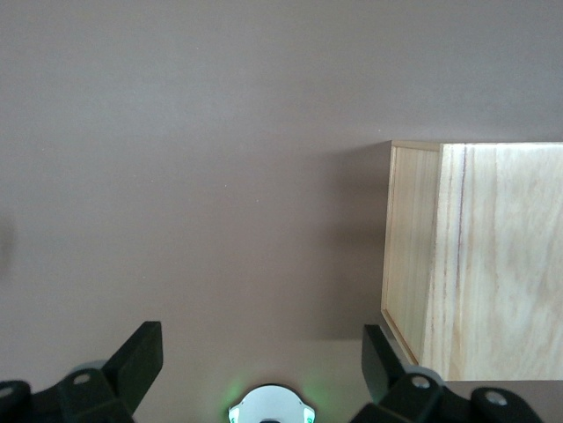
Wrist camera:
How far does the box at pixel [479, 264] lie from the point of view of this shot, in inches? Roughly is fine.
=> 18
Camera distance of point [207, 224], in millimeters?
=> 660
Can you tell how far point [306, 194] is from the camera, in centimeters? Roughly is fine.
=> 65
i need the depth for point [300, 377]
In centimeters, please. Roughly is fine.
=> 74
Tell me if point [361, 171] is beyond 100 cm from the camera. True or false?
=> false
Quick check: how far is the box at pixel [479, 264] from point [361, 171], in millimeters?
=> 263
